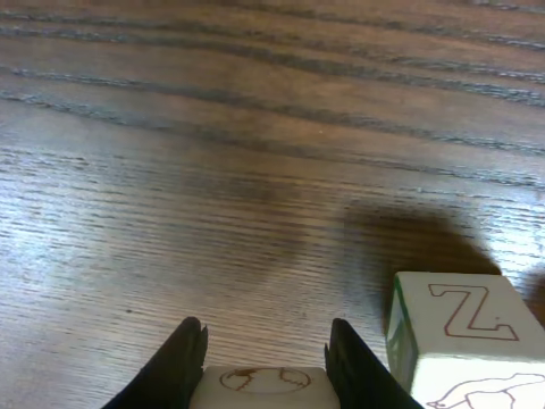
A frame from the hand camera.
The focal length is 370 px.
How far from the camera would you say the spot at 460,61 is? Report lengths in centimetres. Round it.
8 cm
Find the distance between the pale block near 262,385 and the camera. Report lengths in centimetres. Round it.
8 cm
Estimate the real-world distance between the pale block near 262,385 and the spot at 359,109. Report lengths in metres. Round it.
0.07 m
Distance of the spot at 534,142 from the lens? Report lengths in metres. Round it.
0.09 m
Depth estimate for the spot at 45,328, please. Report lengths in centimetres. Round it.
14 cm
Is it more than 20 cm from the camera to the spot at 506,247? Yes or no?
no
